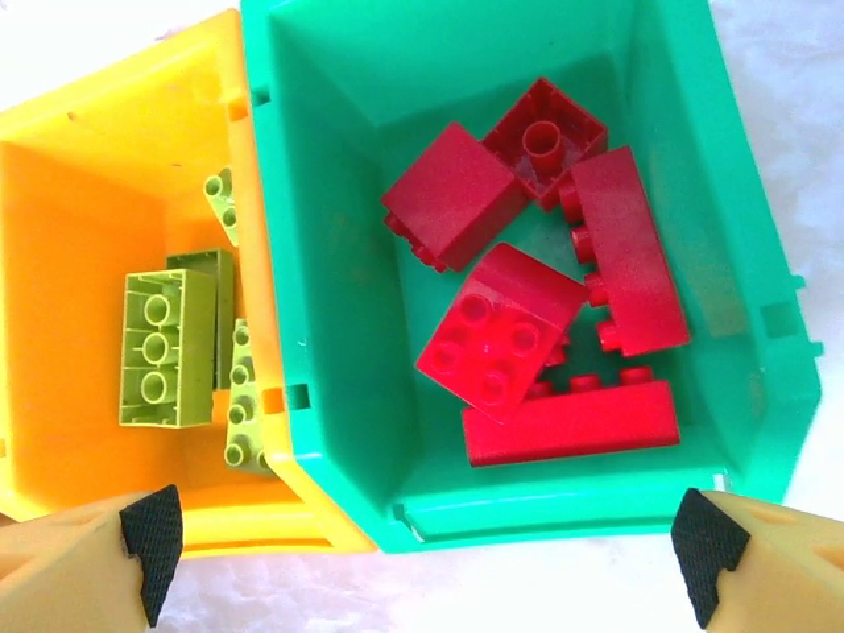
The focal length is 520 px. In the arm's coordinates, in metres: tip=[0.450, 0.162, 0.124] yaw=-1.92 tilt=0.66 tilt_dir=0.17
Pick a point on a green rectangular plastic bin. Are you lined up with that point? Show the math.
Green rectangular plastic bin: at (356, 82)
Spot straight below the gripper: (508, 458)
Gap right in the image ≈ -0.052 m
Gap up in the image ≈ 0.133 m
Image right, in the arm's axes = (cos(yaw), sin(yaw)) = (cos(-1.92), sin(-1.92)) = (-0.342, -0.940)
Image up, in the arm's axes = (-sin(yaw), cos(yaw)) = (0.940, -0.342)
Move = gap right × image right + gap up × image up = -0.052 × (-0.342, -0.940) + 0.133 × (0.940, -0.342) = (0.143, 0.003) m
Target = tip + move = (0.450, 0.162) + (0.143, 0.003) = (0.593, 0.165) m
Length of the move = √(0.143² + 0.003²) = 0.143 m
Lined up (within 0.02 m)? 0.143 ≥ 0.02, so no
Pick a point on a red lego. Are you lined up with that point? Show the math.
Red lego: at (511, 313)
Spot straight below the gripper: (508, 458)
Gap right in the image ≈ 0.005 m
Gap up in the image ≈ 0.044 m
Image right, in the arm's axes = (cos(yaw), sin(yaw)) = (cos(-1.92), sin(-1.92)) = (-0.342, -0.940)
Image up, in the arm's axes = (-sin(yaw), cos(yaw)) = (0.940, -0.342)
Move = gap right × image right + gap up × image up = 0.005 × (-0.342, -0.940) + 0.044 × (0.940, -0.342) = (0.040, -0.020) m
Target = tip + move = (0.450, 0.162) + (0.040, -0.020) = (0.490, 0.142) m
Length of the move = √(0.040² + (-0.020)²) = 0.045 m
Lined up (within 0.02 m)? 0.045 ≥ 0.02, so no
